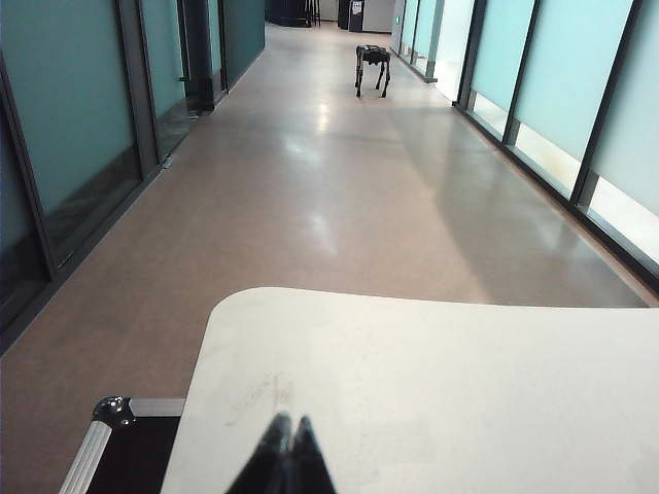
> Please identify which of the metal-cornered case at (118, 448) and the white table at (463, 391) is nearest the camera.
white table
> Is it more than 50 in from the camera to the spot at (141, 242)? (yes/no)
Yes
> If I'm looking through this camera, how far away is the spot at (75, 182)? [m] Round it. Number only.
1.94
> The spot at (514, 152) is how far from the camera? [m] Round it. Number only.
3.28
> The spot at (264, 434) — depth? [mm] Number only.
282
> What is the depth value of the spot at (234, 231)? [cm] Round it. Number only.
217
